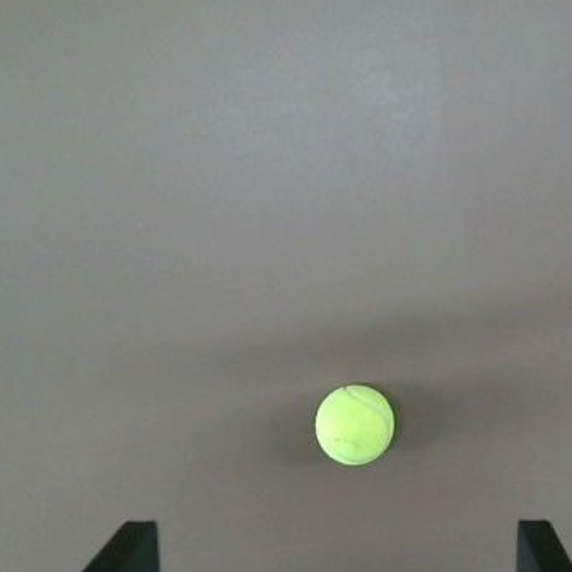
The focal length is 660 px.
Euclidean distance to the ball seen at (x=356, y=426) from fingertips: 14.8 in
